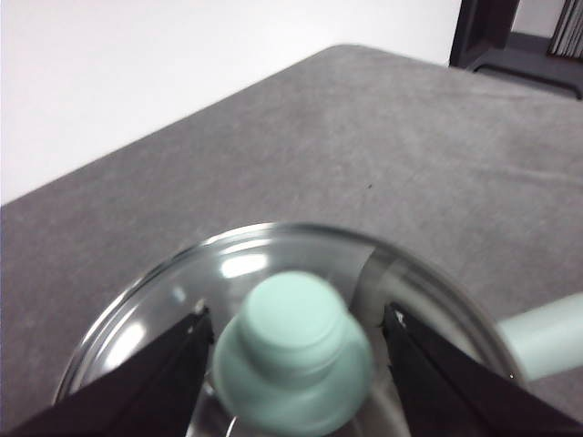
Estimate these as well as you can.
1. From this vantage point, how far off is the mint-green knob located at (293, 350)?
(A) 17.7 centimeters (B) 10.9 centimeters
(B) 10.9 centimeters
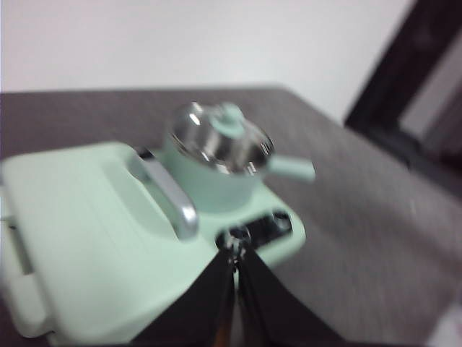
2. From this vantage point, how far off is the small steamer located at (216, 170)?
(A) 40.5 centimeters (B) 87.5 centimeters
(A) 40.5 centimeters
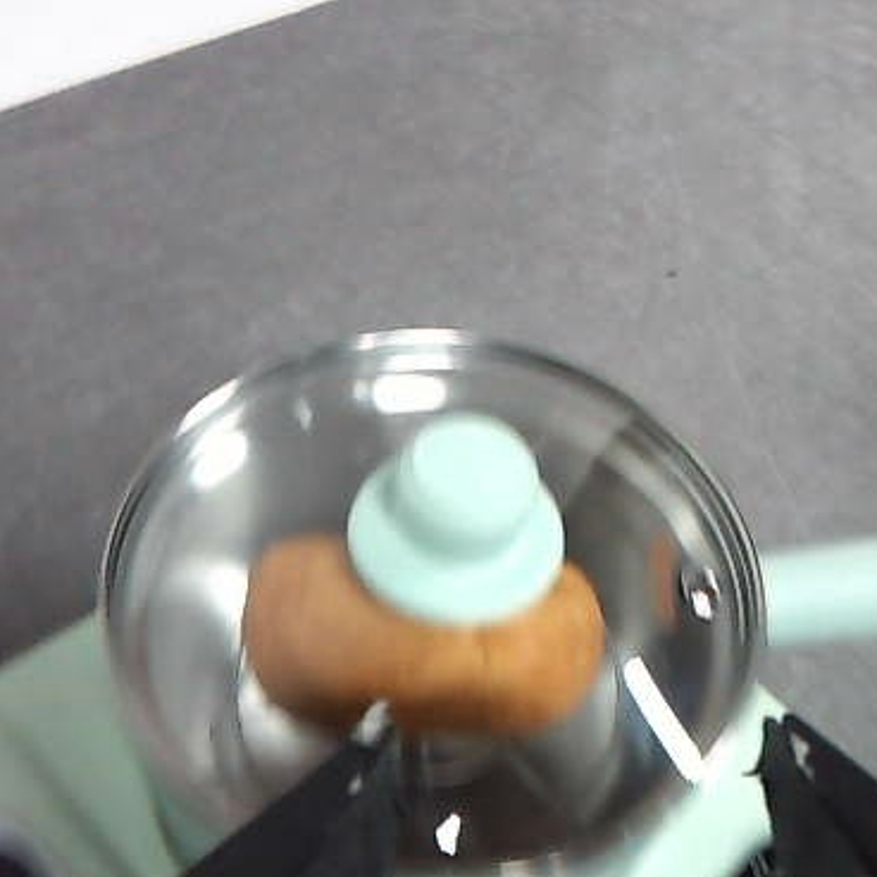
3. From this vantage point, how far off is the lid located at (430, 599)?
(A) 6.2 centimeters (B) 23.8 centimeters (C) 12.1 centimeters (D) 3.2 centimeters
(B) 23.8 centimeters
